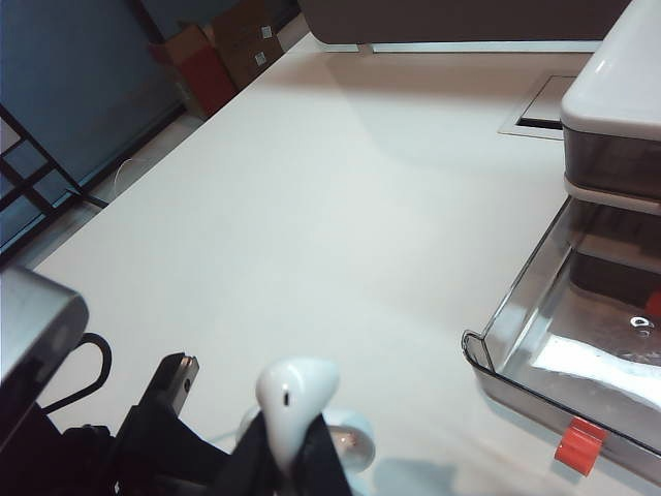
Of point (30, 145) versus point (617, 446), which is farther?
point (30, 145)

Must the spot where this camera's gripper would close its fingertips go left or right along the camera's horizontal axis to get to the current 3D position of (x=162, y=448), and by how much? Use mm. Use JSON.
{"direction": "left", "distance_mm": 54}

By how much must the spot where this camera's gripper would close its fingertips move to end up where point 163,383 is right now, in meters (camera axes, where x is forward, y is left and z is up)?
(0.120, 0.070, -0.026)

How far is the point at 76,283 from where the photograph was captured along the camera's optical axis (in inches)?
23.92

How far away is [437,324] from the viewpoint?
1.226 feet

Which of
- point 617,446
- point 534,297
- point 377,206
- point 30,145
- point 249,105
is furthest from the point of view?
point 30,145

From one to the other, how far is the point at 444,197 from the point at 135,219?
1.442ft

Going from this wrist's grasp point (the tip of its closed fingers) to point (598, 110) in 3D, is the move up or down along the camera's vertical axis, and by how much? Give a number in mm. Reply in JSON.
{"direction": "up", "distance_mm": 106}

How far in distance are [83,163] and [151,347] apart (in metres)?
2.620

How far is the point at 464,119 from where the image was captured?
1.794 feet

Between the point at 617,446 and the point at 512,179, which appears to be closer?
the point at 617,446

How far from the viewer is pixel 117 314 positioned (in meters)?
0.533

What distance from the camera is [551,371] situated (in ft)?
1.043

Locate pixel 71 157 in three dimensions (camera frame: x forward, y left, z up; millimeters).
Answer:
(2643, 1481, 498)

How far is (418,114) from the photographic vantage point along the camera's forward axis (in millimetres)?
590

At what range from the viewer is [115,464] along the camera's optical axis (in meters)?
0.177

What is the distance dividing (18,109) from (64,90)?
0.824 feet

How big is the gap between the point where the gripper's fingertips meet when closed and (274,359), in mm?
322

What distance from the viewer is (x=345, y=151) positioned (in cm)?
59.3

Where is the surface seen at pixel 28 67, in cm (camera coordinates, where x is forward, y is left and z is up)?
(237.6, 155.8, 90.4)

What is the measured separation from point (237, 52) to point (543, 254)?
2641 mm

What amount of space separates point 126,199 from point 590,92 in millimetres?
652

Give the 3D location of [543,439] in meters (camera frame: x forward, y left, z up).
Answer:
(0.292, -0.128, -0.119)

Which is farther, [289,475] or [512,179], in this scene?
[512,179]

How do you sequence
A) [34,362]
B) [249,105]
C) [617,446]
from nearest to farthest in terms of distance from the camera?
[34,362] → [617,446] → [249,105]

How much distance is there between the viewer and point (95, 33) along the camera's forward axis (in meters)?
2.561

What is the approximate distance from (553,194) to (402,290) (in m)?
0.161
